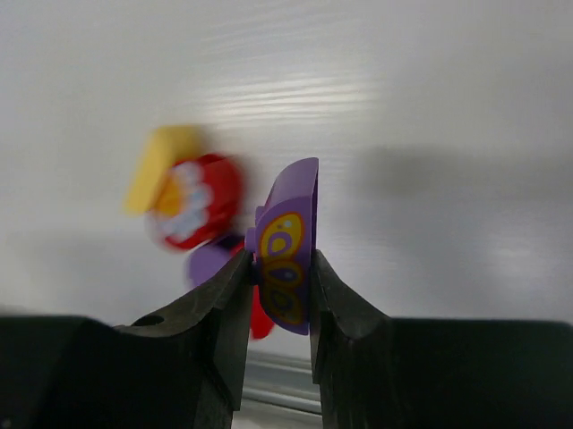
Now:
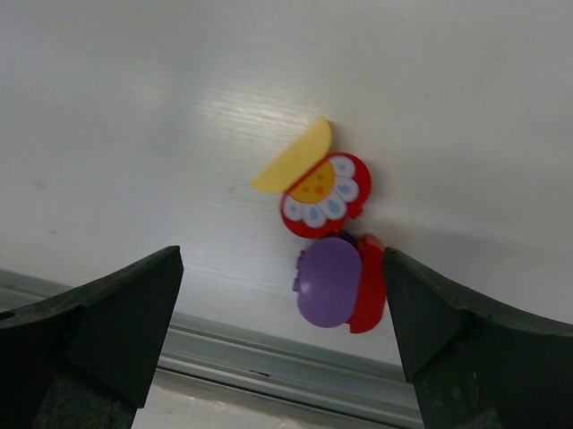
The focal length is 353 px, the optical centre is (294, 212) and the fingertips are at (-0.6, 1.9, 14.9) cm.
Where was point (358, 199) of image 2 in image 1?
[216, 201]
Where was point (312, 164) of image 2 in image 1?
[159, 178]
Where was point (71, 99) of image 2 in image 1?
out of view
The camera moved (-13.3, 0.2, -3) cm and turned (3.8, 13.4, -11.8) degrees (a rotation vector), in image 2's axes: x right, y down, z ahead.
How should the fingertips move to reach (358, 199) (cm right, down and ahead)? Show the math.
Same point in image 1: (216, 201)
Lens distortion: small
With the camera's turn undone = (216, 201) rotated by (-3.8, -13.4, 11.8) degrees = (126, 198)
Shift in x = 126 - 358 = -232 px
Pixels from centre = 126 - 294 = -168 px
Depth = (focal length · move right - pixels from centre · move ahead) / shift = (353 · (-13.3) - (-168) · (-3)) / (-232) = (-4694.9 - 504) / (-232) = -5198.9 / (-232) = 22.4 cm
Right of the camera = (x - centre x) · depth / focal length = (358 - 294) · 22.4 / 353 = 4.1 cm
Down from the camera = (y - centre y) · depth / focal length = (199 - 212) · 22.4 / 353 = -0.8 cm
From the fingertips = (right, down, depth) - fingertips = (4.1, -0.8, 22.4) - (-0.6, 1.9, 14.9) = (4.7, -2.7, 7.5) cm
Between the fingers? no
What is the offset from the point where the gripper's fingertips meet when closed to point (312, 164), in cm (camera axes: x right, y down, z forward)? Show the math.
Same point in image 1: (159, 178)
Lens distortion: small
With the camera's turn undone = (159, 178) rotated by (-3.8, -13.4, 11.8) degrees = (64, 159)
Shift in x = 64 - 312 = -248 px
Pixels from centre = 64 - 294 = -230 px
Depth = (focal length · move right - pixels from centre · move ahead) / shift = (353 · (-13.3) - (-230) · (-3)) / (-248) = (-4694.9 - 690) / (-248) = -5384.9 / (-248) = 21.7 cm
Right of the camera = (x - centre x) · depth / focal length = (312 - 294) · 21.7 / 353 = 1.1 cm
Down from the camera = (y - centre y) · depth / focal length = (164 - 212) · 21.7 / 353 = -3.0 cm
From the fingertips = (right, down, depth) - fingertips = (1.1, -3.0, 21.7) - (-0.6, 1.9, 14.9) = (1.7, -4.9, 6.8) cm
Between the fingers? no
